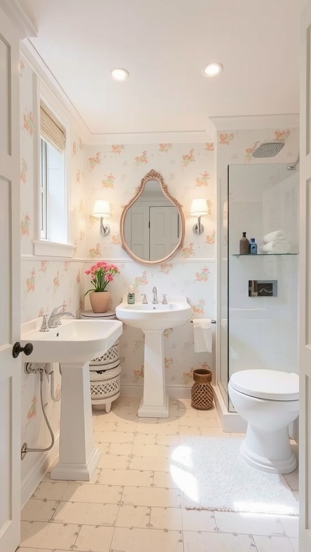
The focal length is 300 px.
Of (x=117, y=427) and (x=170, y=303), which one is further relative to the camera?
(x=170, y=303)

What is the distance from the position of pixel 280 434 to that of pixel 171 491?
0.72 metres

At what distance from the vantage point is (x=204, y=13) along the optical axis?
56.5 inches

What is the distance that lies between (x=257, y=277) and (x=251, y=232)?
359 mm

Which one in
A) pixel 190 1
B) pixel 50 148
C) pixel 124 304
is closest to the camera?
pixel 190 1

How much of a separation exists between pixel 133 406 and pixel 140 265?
4.13 ft

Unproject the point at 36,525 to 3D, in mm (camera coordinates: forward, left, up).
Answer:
(1405, 557, -1172)

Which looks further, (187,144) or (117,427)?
(187,144)

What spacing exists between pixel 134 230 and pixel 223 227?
805 millimetres

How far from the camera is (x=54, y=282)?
2095 mm

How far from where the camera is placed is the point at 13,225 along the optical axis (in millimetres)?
1205

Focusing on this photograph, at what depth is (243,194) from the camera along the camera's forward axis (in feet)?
7.72

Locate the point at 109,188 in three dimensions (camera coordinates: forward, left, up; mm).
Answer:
(2816, 430, 827)

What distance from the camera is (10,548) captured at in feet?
3.96

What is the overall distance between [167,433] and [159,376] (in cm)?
43

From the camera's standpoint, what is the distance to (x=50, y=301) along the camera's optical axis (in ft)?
6.60

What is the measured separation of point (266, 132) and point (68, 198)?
1730 millimetres

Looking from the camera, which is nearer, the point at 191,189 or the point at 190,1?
the point at 190,1

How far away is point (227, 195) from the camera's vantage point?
93.2 inches

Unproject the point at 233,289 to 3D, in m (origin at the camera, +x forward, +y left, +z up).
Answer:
(2.39, -0.62, -0.11)

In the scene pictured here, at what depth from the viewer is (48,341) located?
151cm

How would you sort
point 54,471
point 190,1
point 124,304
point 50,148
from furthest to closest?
point 124,304 → point 50,148 → point 54,471 → point 190,1

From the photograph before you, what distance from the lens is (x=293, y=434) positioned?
2143 millimetres
